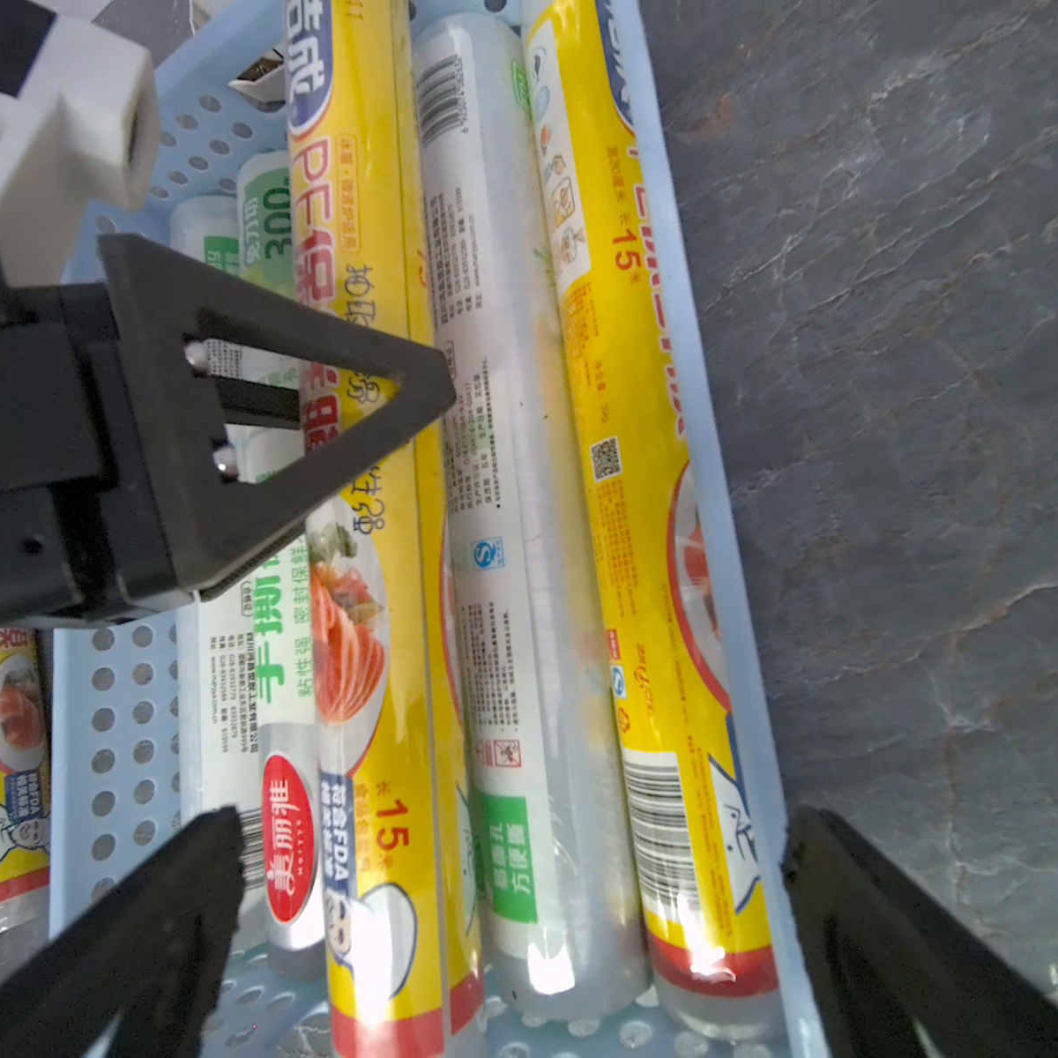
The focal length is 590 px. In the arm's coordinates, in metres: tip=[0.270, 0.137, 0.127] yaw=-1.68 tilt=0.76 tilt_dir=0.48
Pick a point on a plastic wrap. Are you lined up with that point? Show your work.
Plastic wrap: at (560, 894)
Spot straight below the gripper: (642, 753)
Gap right in the image ≈ -0.022 m
Gap up in the image ≈ -0.036 m
Image right, in the arm's axes = (cos(yaw), sin(yaw)) = (cos(-1.68), sin(-1.68)) = (-0.109, -0.994)
Image up, in the arm's axes = (-sin(yaw), cos(yaw)) = (0.994, -0.109)
Move = gap right × image right + gap up × image up = -0.022 × (-0.109, -0.994) + (-0.036) × (0.994, -0.109) = (-0.033, 0.026) m
Target = tip + move = (0.270, 0.137) + (-0.033, 0.026) = (0.237, 0.163) m
Distance to move = √((-0.033)² + 0.026²) = 0.042 m
Lined up (within 0.02 m)? 0.042 ≥ 0.02, so no
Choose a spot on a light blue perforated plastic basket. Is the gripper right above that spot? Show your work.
Light blue perforated plastic basket: at (113, 714)
Spot straight below the gripper: (642, 753)
Gap right in the image ≈ -0.211 m
Gap up in the image ≈ -0.004 m
Image right, in the arm's axes = (cos(yaw), sin(yaw)) = (cos(-1.68), sin(-1.68)) = (-0.109, -0.994)
Image up, in the arm's axes = (-sin(yaw), cos(yaw)) = (0.994, -0.109)
Move = gap right × image right + gap up × image up = -0.211 × (-0.109, -0.994) + (-0.004) × (0.994, -0.109) = (0.019, 0.210) m
Target = tip + move = (0.270, 0.137) + (0.019, 0.210) = (0.289, 0.347) m
Distance to move = √(0.019² + 0.210²) = 0.211 m
Lined up (within 0.02 m)? 0.211 ≥ 0.02, so no
